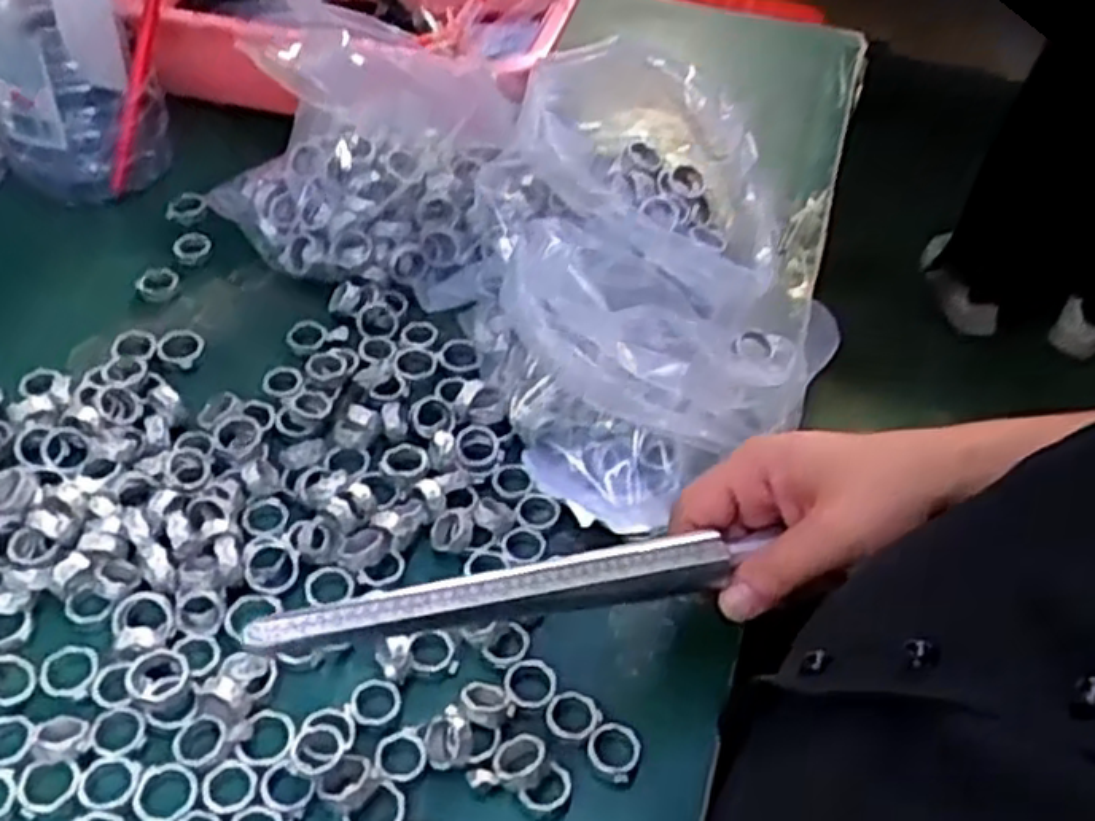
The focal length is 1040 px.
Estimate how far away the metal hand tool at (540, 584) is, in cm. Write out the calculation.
Edges: (239, 636), (755, 550)
Physical size across the view ≈ 18.5 cm
Apparent size = sqrt((755 - 239)^2 + (636 - 550)^2) = 523 px
Distance = focal length * physical size / apparent size = 1040 * 18.5 / 523 = 36.8 cm
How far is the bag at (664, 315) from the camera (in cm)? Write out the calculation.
Edges: (631, 41), (631, 534)
Physical size across the view ≈ 25.2 cm
Apparent size = 534 - 41 = 493 px
Distance = focal length * physical size / apparent size = 1040 * 25.2 / 493 = 53.2 cm
